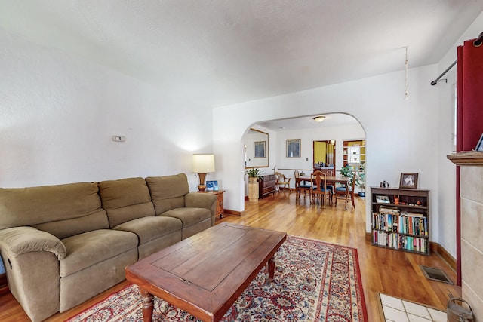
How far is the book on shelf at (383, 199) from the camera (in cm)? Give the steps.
Edges: (375, 199), (389, 199)
Actual size ~ 20.3 cm
Size in pixels = 389 - 375 = 14 px
Focal length ~ 190 px
Distance = focal length * actual size / size in pixels = 190 * 20.3 / 14 = 275.5 cm
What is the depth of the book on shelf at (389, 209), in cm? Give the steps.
Edges: (378, 209), (399, 211)
Actual size ~ 29.0 cm
Size in pixels = sqrt((399 - 378)**2 + (211 - 209)**2) = 21 px
Distance = focal length * actual size / size in pixels = 190 * 29.0 / 21 = 262.4 cm
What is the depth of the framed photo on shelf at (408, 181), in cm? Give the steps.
Edges: (399, 180), (418, 180)
Actual size ~ 25.3 cm
Size in pixels = 418 - 399 = 19 px
Distance = focal length * actual size / size in pixels = 190 * 25.3 / 19 = 253.0 cm
